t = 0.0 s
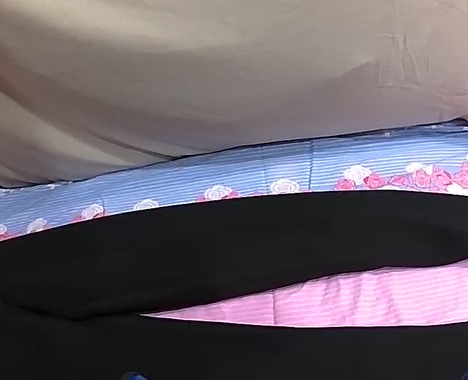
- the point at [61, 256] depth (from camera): 18.0 inches
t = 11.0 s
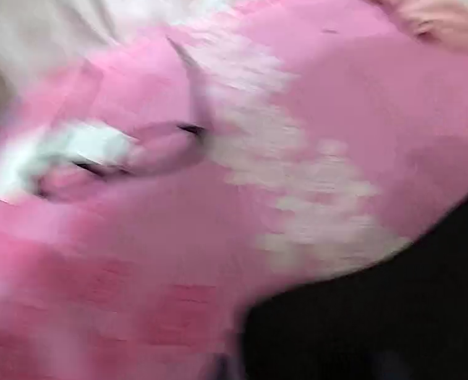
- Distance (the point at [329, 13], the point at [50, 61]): 8.9 inches
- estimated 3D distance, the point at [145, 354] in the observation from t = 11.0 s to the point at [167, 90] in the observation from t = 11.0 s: 5.4 inches
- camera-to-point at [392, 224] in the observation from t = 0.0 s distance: 15.8 inches
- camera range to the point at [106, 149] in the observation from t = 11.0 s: 6.9 inches
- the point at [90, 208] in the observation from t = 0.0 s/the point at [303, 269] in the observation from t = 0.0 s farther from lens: the point at [90, 208] in the observation from t = 0.0 s
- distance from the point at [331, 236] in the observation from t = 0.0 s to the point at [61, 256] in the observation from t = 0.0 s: 13.4 inches
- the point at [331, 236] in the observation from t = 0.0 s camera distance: 15.9 inches
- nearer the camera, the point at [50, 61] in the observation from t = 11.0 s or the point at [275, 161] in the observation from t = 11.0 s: the point at [275, 161] in the observation from t = 11.0 s
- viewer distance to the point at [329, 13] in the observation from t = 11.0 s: 9.1 inches
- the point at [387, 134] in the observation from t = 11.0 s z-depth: 5.6 inches
